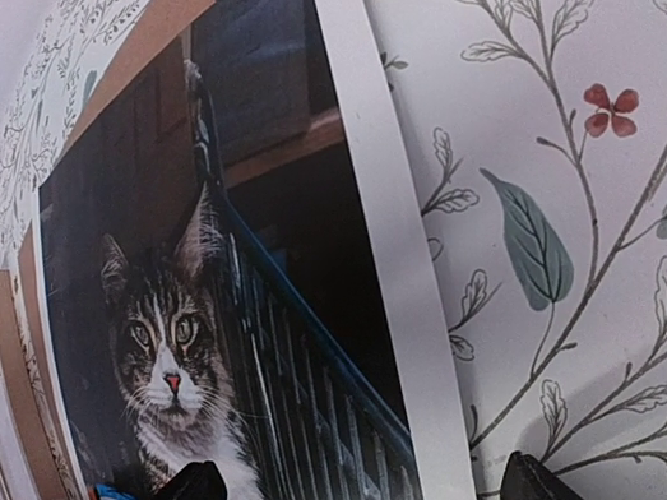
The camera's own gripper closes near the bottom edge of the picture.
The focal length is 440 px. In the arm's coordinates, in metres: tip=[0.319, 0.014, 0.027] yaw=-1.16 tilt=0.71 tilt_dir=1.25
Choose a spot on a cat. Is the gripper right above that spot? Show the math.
Cat: pixel (175, 379)
Going straight down, the gripper lands at: (400, 454)
Error right in the image: about -0.102 m
Error up in the image: about 0.007 m
Image right, in the arm's axes = (cos(yaw), sin(yaw)) = (cos(-1.16), sin(-1.16)) = (0.399, -0.917)
Image up, in the arm's axes = (-sin(yaw), cos(yaw)) = (0.917, 0.399)
Move = error right * image right + error up * image up = -0.102 * (0.399, -0.917) + 0.007 * (0.917, 0.399) = (-0.034, 0.096) m
Target = tip + move = (0.319, 0.014) + (-0.034, 0.096) = (0.285, 0.110) m
Length of the move = sqrt((-0.034)^2 + 0.096^2) = 0.102 m
Lined up (within 0.02 m)? 0.102 >= 0.02, so no
